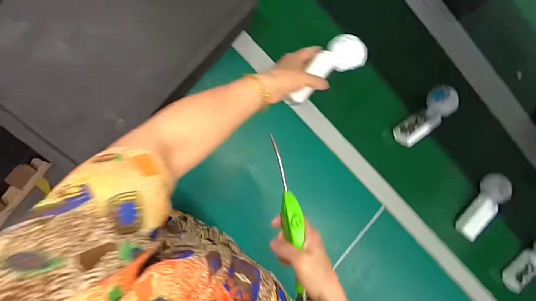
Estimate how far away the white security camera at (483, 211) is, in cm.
73.0
